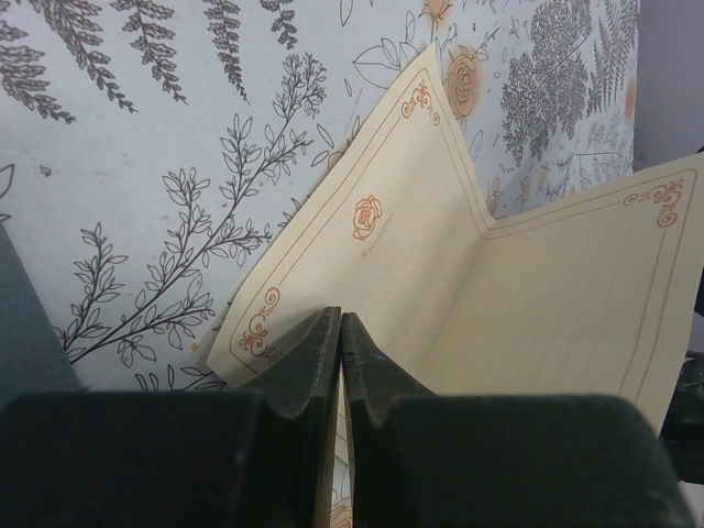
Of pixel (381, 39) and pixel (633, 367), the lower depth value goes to pixel (633, 367).
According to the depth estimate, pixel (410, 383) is 8.5 cm from the camera.
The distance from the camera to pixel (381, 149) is 15.8 cm.
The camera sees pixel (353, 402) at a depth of 7.4 cm.
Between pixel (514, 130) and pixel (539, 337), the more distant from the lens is pixel (514, 130).
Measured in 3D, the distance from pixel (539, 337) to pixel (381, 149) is 8.7 cm.
